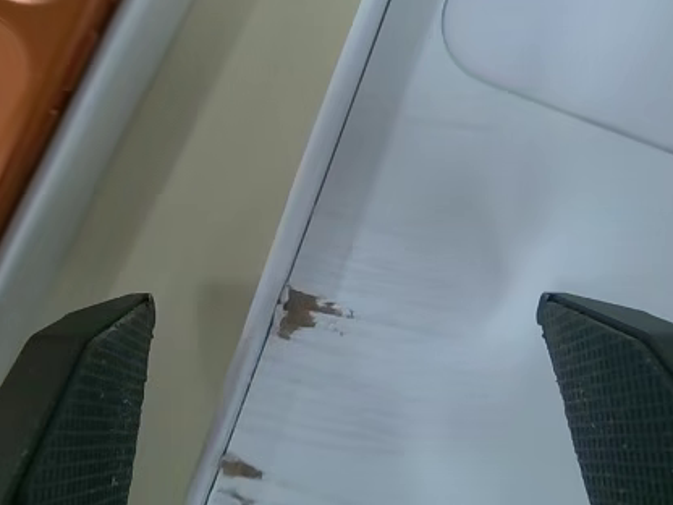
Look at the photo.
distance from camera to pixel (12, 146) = 9.1 centimeters.
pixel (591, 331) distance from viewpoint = 9.0 centimeters.
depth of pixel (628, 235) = 12.9 centimeters.
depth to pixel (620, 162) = 13.0 centimeters.
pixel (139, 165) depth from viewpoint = 12.4 centimeters.
